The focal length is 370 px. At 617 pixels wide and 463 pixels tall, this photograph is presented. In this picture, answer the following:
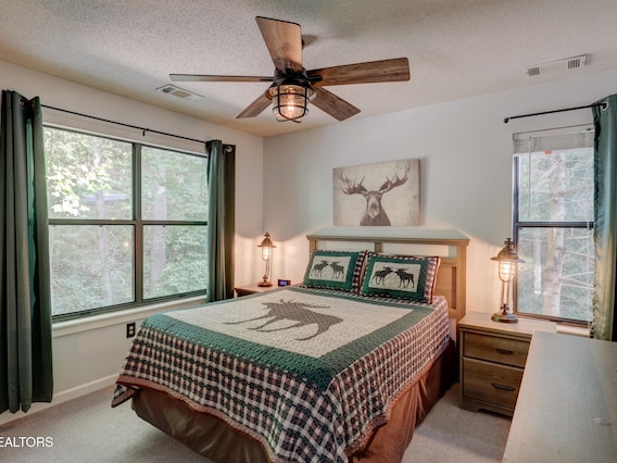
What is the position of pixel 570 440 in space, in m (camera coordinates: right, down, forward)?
(0.75, 0.60, 1.05)

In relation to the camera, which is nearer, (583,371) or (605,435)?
(605,435)

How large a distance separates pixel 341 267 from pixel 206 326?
5.14 ft

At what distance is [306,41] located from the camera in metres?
2.19

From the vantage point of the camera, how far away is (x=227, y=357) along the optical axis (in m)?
1.83

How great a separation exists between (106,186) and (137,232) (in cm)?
47

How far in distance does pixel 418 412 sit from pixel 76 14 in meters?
3.10

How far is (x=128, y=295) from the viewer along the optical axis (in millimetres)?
3317

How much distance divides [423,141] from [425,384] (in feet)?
6.95

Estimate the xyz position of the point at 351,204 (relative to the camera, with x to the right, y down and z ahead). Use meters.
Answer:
(0.45, -0.28, 3.84)

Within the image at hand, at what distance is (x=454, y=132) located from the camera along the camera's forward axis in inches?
128

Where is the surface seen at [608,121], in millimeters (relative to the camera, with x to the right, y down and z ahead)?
(2036, -747, 2499)

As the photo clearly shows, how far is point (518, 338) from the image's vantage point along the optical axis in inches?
98.7

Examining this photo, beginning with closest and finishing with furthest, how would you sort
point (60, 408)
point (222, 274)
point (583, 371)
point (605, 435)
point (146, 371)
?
point (605, 435), point (583, 371), point (146, 371), point (60, 408), point (222, 274)

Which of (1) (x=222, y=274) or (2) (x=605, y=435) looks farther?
(1) (x=222, y=274)

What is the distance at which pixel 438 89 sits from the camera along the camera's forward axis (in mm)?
2977

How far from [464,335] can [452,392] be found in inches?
21.6

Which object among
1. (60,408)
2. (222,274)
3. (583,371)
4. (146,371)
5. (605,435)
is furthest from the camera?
(222,274)

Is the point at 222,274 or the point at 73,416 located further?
the point at 222,274

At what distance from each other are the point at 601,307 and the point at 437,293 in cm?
113

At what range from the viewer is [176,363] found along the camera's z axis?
6.73ft

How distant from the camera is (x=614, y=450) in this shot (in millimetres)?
1004

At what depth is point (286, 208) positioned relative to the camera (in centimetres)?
440
